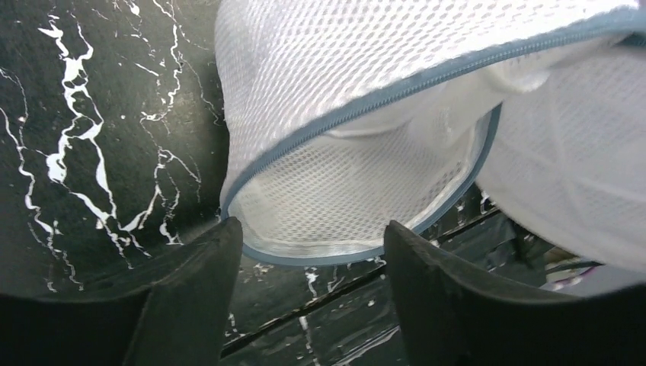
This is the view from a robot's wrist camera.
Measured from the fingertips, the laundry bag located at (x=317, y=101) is 3 in away.
